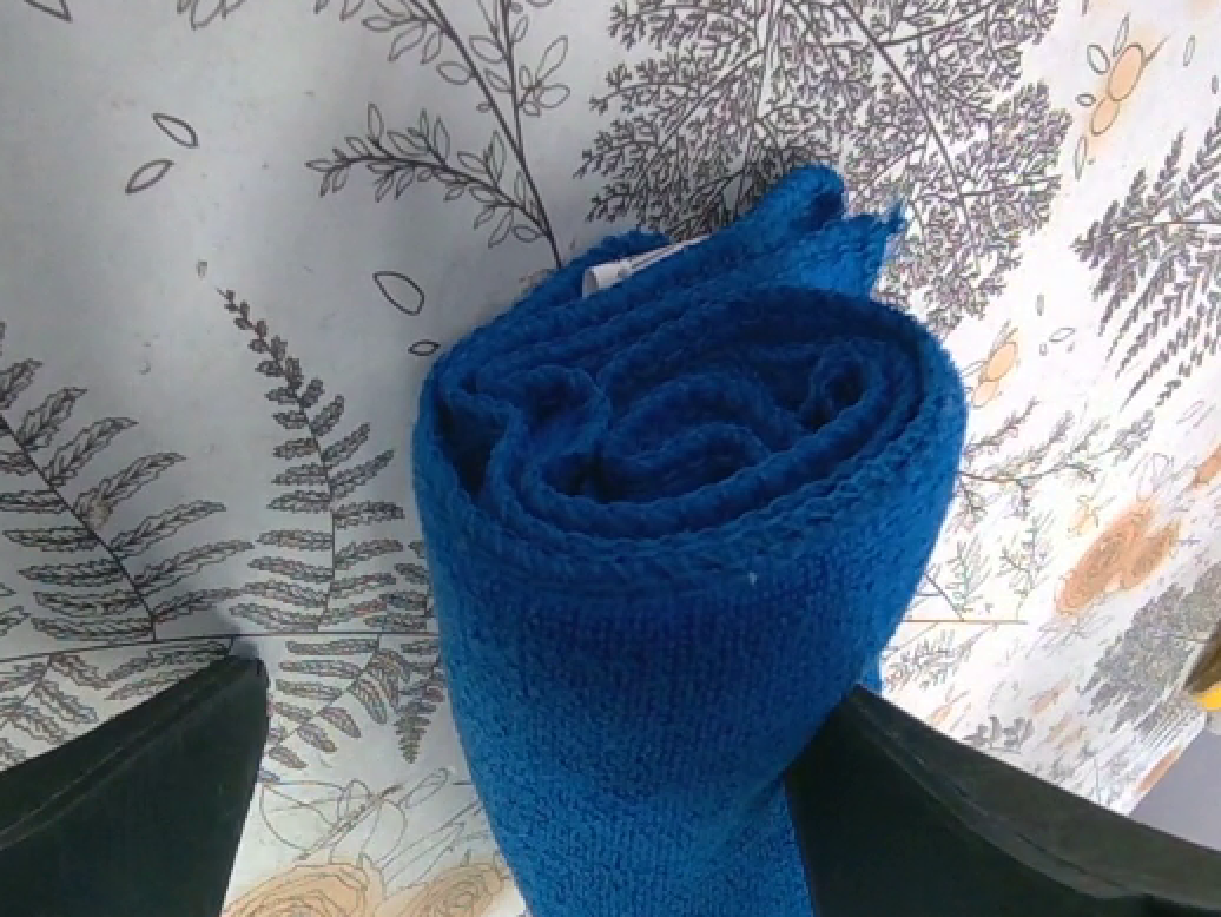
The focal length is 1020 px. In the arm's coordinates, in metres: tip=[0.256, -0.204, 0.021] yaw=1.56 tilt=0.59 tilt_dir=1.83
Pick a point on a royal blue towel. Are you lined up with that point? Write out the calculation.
Royal blue towel: at (691, 427)
Spot straight below the gripper: (514, 675)
Error right in the picture ≈ 0.024 m
Error up in the picture ≈ 0.039 m
Picture right, in the arm's axes = (cos(yaw), sin(yaw)) = (cos(1.56), sin(1.56)) = (0.011, 1.000)
Picture up, in the arm's axes = (-sin(yaw), cos(yaw)) = (-1.000, 0.011)
Move = error right × picture right + error up × picture up = 0.024 × (0.011, 1.000) + 0.039 × (-1.000, 0.011) = (-0.039, 0.024) m
Target = tip + move = (0.256, -0.204) + (-0.039, 0.024) = (0.217, -0.180) m
Length of the move = √((-0.039)² + 0.024²) = 0.046 m
Lined up (within 0.02 m)? 0.046 ≥ 0.02, so no
